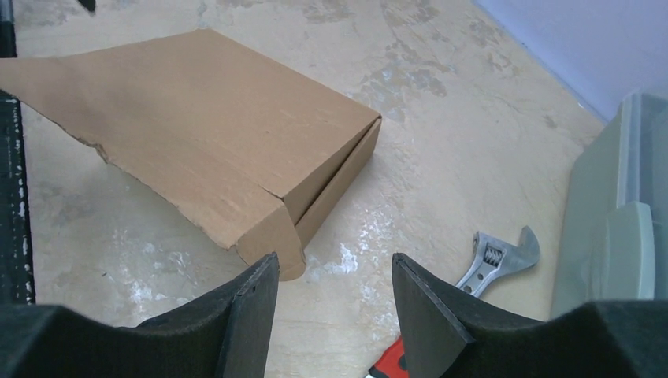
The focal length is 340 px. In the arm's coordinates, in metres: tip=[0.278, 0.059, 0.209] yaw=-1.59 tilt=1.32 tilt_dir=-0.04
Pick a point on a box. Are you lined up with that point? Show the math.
Box: at (242, 139)
Where the gripper would land, going straight down: (322, 323)
Error right in the image ≈ -0.072 m
Error up in the image ≈ 0.128 m
Image right, in the arm's axes = (cos(yaw), sin(yaw)) = (cos(-1.59), sin(-1.59)) = (-0.019, -1.000)
Image up, in the arm's axes = (-sin(yaw), cos(yaw)) = (1.000, -0.019)
Move = error right × image right + error up × image up = -0.072 × (-0.019, -1.000) + 0.128 × (1.000, -0.019) = (0.129, 0.070) m
Goal = tip + move = (0.278, 0.059) + (0.129, 0.070) = (0.407, 0.129) m
Distance to move = √(0.129² + 0.070²) = 0.147 m
Lined up (within 0.02 m)? 0.147 ≥ 0.02, so no
